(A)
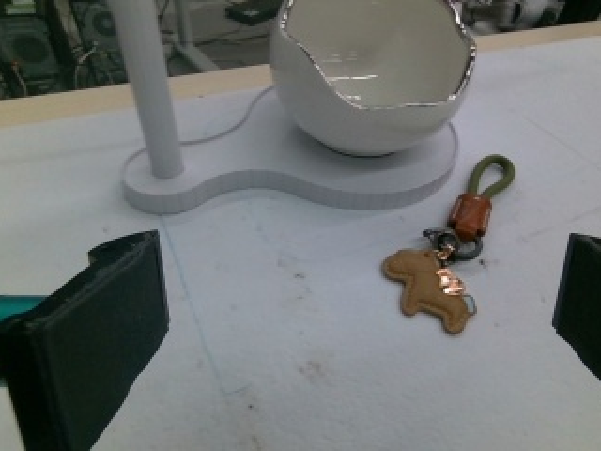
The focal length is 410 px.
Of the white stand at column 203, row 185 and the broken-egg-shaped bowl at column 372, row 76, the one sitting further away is the broken-egg-shaped bowl.
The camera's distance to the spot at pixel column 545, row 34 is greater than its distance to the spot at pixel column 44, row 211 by 31 centimeters.
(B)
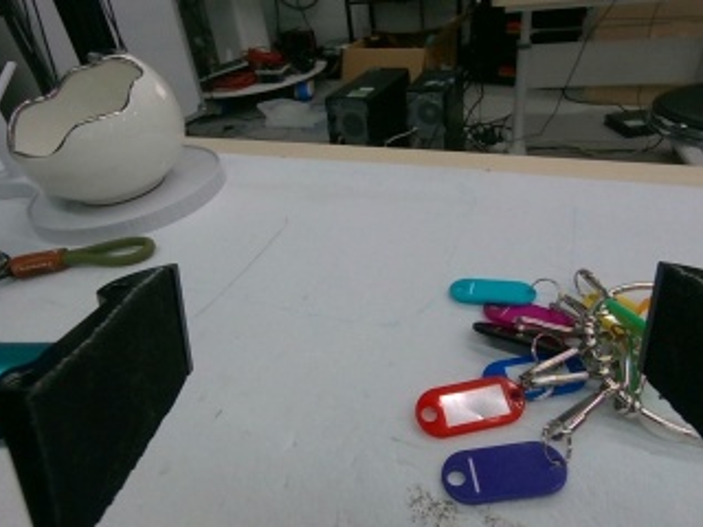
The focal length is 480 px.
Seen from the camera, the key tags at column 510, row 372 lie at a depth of 22 centimeters.
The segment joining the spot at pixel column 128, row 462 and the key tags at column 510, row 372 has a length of 18 centimeters.
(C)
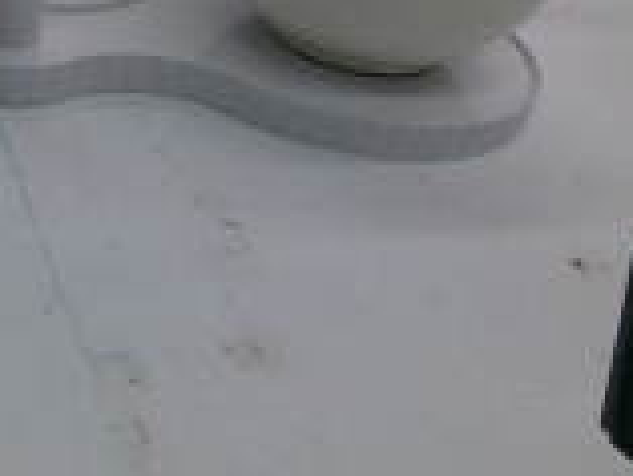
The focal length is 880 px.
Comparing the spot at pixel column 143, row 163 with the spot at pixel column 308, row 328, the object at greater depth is the spot at pixel column 143, row 163.
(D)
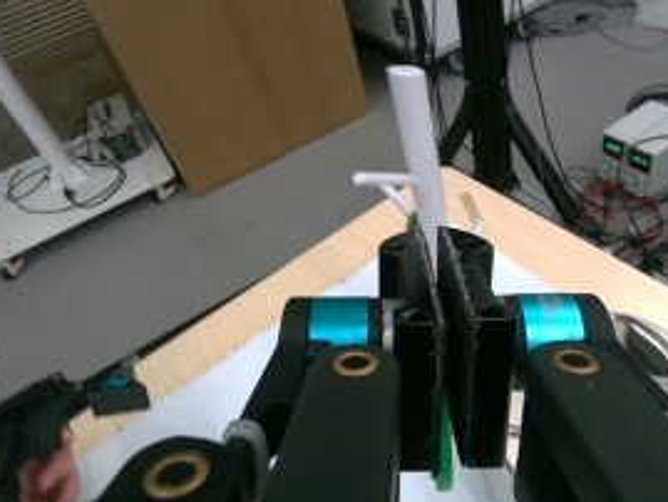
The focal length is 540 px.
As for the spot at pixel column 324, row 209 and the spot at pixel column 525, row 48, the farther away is the spot at pixel column 525, row 48.
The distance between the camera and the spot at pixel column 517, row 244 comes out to 56 centimeters.
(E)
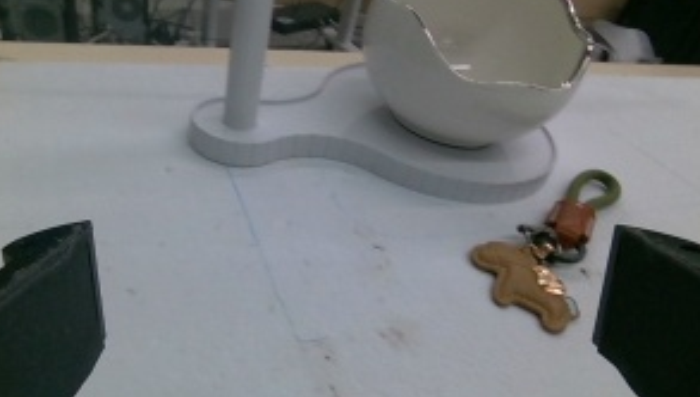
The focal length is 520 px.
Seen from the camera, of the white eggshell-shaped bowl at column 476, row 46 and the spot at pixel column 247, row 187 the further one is the white eggshell-shaped bowl at column 476, row 46.
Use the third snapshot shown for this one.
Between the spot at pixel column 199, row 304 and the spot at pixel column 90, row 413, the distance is 5 centimeters.
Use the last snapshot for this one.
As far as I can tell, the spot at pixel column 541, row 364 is 23 centimeters from the camera.
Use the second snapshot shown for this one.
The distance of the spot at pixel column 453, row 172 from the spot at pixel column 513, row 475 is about 27 centimeters.
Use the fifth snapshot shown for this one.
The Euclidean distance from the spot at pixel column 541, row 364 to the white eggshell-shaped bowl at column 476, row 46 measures 24 centimeters.
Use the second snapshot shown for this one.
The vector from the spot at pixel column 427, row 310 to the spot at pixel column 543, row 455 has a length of 10 centimeters.
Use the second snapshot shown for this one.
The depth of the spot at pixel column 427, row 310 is 27 centimeters.
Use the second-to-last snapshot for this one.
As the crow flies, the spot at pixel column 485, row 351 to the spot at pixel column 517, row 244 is 51 centimeters.
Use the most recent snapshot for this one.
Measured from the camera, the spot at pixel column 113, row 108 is 31 centimeters away.
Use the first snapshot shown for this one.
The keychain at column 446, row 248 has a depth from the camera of 24 centimeters.
